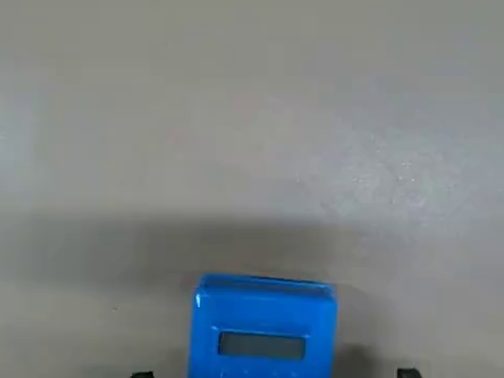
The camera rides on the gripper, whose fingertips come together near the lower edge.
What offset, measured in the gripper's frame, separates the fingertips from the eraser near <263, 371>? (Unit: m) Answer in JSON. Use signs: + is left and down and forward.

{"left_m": 0.005, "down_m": -0.006, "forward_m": -0.011}

